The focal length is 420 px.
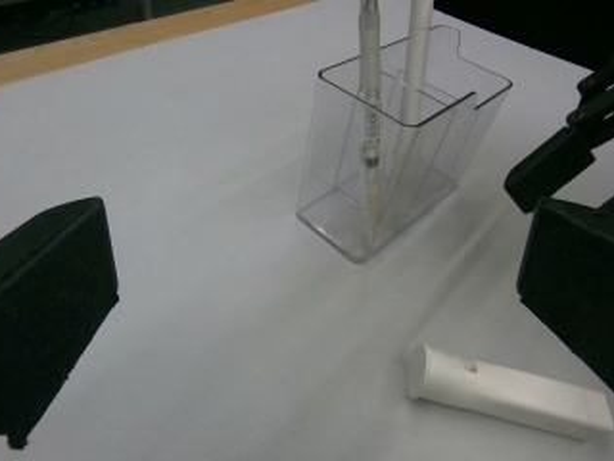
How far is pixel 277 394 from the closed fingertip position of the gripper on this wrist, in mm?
121

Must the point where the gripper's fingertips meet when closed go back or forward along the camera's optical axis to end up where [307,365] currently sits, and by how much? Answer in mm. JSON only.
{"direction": "forward", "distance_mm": 103}

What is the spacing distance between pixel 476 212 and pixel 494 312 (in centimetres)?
8.7

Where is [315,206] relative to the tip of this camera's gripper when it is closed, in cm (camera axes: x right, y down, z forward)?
(0.1, -1.7, 15.4)

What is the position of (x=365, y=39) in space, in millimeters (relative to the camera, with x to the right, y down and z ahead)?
(31, -102, 223)

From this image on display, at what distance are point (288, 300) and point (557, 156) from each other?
156mm

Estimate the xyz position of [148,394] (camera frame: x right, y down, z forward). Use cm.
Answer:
(-7.5, 7.8, 19.4)

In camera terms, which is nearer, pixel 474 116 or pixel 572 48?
pixel 474 116

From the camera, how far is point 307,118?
37.1cm

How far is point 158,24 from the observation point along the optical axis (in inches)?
19.90

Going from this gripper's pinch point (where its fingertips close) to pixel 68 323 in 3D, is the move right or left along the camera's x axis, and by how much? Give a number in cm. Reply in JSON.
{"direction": "left", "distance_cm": 4.8}

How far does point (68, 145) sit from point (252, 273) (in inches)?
7.19

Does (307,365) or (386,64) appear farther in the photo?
(386,64)

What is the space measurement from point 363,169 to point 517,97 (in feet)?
1.040

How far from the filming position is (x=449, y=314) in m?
0.248

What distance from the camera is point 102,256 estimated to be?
8.3 centimetres

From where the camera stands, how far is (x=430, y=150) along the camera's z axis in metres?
0.224

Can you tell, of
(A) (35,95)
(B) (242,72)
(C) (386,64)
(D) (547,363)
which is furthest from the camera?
(B) (242,72)

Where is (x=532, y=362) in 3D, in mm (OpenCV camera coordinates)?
(124, 72, 234)

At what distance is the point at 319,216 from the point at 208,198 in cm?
7.9

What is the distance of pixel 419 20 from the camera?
24.8 centimetres

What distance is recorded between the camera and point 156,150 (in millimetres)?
314

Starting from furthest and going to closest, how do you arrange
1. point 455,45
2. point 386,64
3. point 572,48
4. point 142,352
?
point 572,48 > point 455,45 > point 386,64 > point 142,352

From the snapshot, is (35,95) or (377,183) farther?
(35,95)

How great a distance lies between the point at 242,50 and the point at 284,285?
0.305 metres

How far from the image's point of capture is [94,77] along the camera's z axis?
37.3 centimetres

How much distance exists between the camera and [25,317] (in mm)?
62
